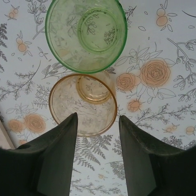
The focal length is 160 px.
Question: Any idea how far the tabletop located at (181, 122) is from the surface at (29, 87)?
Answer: 24.2 cm or so.

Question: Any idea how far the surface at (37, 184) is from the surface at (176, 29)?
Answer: 21.3 cm or so.

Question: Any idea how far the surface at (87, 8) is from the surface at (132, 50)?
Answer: 7.8 cm or so.

